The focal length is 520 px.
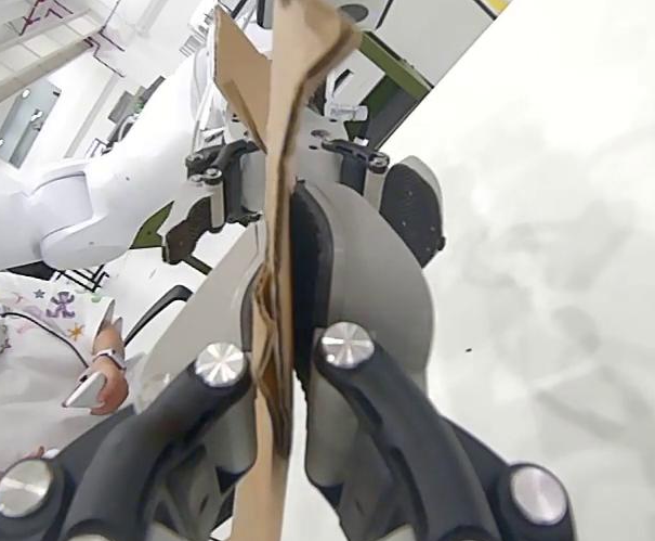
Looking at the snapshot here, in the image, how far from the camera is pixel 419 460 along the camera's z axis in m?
0.073

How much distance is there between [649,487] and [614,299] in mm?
98

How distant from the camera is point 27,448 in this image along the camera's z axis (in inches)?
32.81

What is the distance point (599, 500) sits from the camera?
9.67 inches

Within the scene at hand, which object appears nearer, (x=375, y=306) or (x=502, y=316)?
(x=375, y=306)

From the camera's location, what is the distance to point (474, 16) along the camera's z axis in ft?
4.543

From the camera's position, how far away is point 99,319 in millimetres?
1027

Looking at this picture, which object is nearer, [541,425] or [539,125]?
[541,425]

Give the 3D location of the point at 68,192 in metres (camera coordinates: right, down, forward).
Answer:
(-0.269, -0.080, 0.515)

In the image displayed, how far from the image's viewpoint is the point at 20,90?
560.8 centimetres

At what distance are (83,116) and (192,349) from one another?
656.0 centimetres

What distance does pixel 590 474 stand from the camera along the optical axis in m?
0.255

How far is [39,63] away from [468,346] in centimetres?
683.2

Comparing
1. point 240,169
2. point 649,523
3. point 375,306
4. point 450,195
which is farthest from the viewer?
point 450,195

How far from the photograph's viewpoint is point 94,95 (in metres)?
5.702

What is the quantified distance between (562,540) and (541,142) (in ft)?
1.253

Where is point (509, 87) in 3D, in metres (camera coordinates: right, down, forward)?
(0.170, -0.172, 0.472)

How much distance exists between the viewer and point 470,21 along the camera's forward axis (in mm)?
1391

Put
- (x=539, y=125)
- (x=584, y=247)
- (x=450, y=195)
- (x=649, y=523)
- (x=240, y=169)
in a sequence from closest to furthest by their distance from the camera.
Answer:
(x=649, y=523) < (x=240, y=169) < (x=584, y=247) < (x=539, y=125) < (x=450, y=195)

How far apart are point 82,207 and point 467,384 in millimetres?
407

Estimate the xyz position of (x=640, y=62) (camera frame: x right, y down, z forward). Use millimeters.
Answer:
(219, -145, 348)

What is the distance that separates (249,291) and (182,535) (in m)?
0.043

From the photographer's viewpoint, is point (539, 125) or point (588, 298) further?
point (539, 125)
